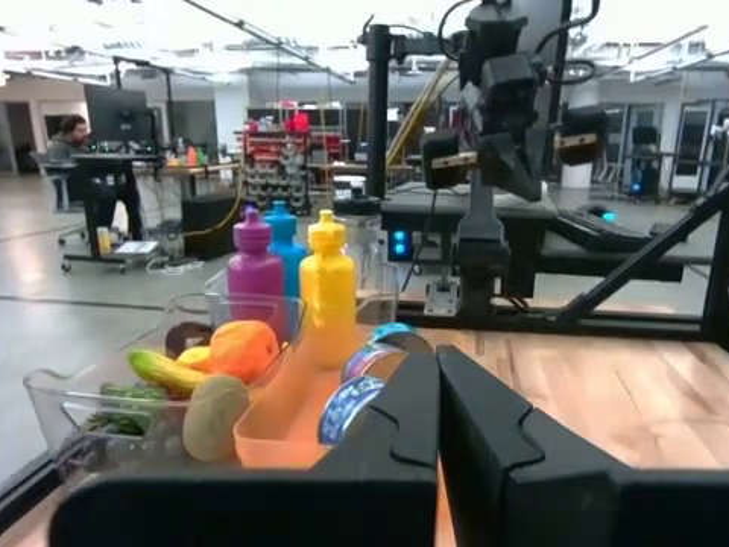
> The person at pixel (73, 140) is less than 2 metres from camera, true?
No
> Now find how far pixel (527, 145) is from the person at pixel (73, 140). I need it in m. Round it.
5.0
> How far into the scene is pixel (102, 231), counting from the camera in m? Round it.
4.6
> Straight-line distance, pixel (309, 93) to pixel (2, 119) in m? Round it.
3.5
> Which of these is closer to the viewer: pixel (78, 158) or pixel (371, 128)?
pixel (371, 128)
